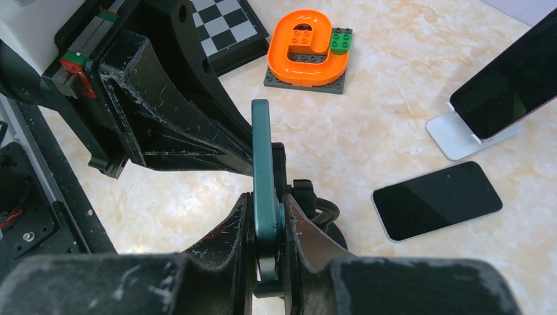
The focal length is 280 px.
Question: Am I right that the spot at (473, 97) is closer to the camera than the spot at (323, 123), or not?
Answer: Yes

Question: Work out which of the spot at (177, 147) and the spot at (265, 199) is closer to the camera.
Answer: spot at (265, 199)

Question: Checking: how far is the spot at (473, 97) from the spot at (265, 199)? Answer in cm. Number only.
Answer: 35.1

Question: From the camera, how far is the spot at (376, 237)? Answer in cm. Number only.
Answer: 36.0

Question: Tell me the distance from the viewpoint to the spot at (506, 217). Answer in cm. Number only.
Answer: 34.9

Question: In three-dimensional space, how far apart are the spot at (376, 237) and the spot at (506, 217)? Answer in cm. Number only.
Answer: 16.2

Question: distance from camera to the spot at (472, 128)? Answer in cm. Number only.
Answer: 34.5

